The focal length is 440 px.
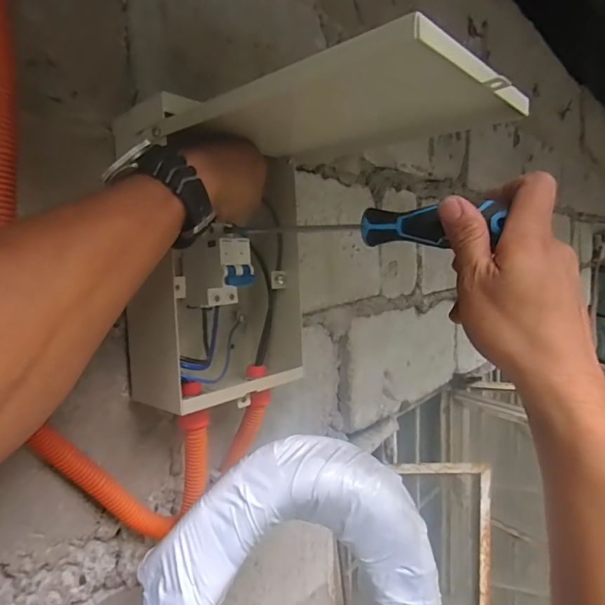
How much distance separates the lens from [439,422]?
1216 mm

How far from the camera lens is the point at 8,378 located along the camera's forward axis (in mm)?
193

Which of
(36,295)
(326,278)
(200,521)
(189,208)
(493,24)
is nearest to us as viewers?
(36,295)

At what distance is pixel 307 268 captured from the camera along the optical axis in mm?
604

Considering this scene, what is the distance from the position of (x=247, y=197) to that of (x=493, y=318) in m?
0.203

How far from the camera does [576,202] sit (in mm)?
1999

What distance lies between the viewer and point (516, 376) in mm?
248

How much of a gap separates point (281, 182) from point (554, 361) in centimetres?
29.8

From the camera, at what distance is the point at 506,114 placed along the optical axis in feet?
1.018

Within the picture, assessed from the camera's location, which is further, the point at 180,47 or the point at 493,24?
the point at 493,24

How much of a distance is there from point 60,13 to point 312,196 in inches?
13.00

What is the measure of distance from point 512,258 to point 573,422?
0.094m

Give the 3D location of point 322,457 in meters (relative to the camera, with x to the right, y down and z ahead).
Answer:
(0.015, 0.114, 0.326)

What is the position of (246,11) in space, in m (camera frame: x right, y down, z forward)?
(-0.064, -0.327, 0.500)

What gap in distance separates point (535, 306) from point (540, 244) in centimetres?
4.1

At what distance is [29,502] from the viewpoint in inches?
14.10

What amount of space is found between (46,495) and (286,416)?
0.296 metres

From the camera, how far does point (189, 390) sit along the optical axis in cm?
40.4

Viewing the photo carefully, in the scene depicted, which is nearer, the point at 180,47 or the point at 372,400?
the point at 180,47

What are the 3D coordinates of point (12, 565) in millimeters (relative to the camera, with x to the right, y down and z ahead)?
(-229, 208, 352)

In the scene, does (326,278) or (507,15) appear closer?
(326,278)

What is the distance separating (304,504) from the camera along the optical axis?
0.317 m

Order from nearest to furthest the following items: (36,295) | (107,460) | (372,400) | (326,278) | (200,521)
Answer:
1. (36,295)
2. (200,521)
3. (107,460)
4. (326,278)
5. (372,400)
